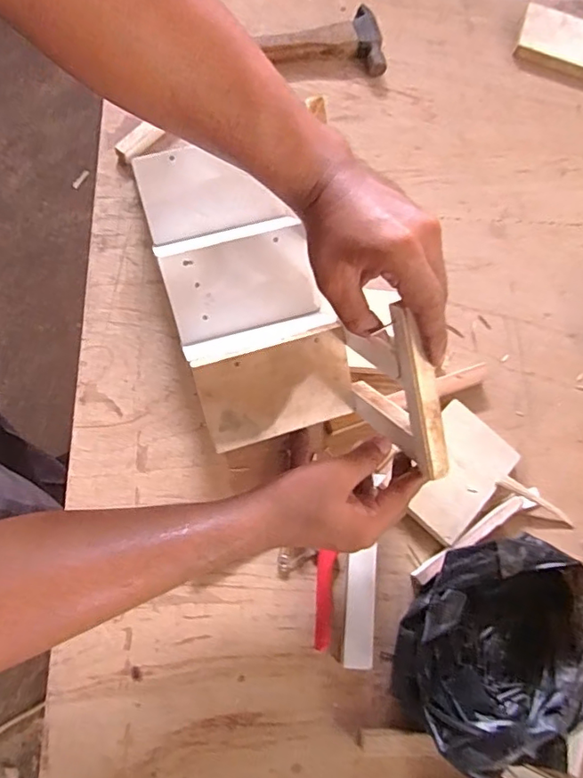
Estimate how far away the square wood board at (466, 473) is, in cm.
57.9
